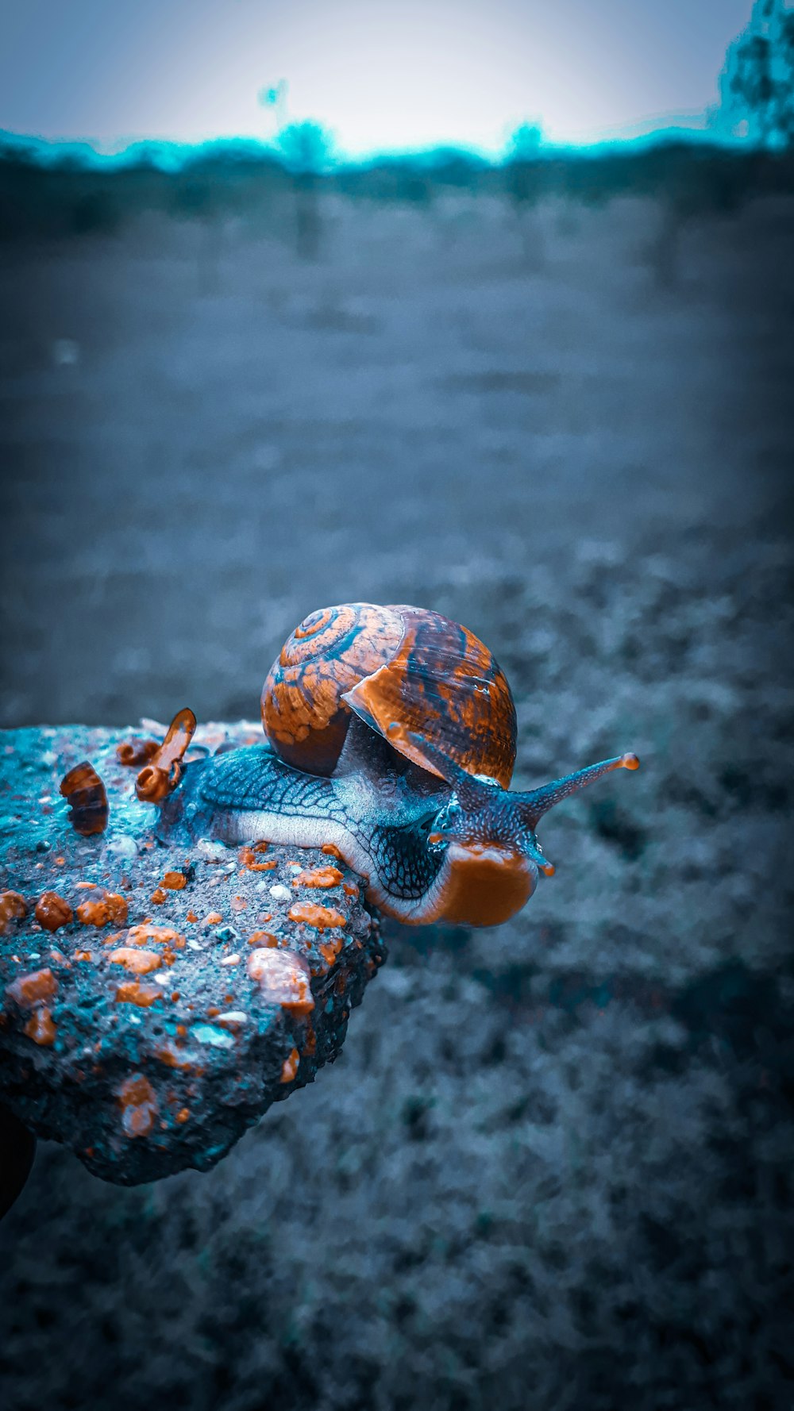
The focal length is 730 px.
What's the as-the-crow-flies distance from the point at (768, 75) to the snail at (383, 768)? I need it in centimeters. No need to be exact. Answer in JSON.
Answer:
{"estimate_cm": 12}
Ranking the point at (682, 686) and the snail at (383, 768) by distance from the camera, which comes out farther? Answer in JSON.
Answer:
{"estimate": "point at (682, 686)"}
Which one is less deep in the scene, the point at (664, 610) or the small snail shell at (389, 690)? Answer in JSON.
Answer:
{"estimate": "small snail shell at (389, 690)"}
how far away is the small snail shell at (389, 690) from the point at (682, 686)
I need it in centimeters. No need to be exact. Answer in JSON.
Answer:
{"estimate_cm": 6}
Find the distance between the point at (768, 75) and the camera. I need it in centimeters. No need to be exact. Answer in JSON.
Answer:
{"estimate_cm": 11}
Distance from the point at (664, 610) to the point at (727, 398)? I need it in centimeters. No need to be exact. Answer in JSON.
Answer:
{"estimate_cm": 4}
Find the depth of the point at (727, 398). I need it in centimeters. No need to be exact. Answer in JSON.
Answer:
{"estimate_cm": 13}
